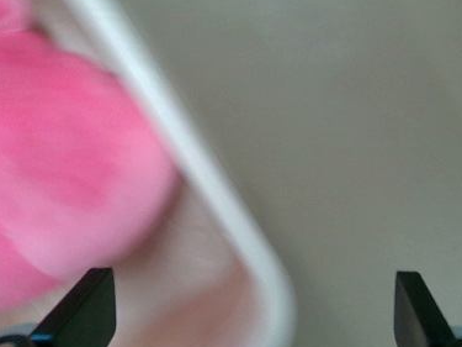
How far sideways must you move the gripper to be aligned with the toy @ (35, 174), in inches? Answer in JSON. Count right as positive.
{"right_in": -5.2}
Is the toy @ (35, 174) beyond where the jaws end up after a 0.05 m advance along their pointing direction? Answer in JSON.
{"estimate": true}
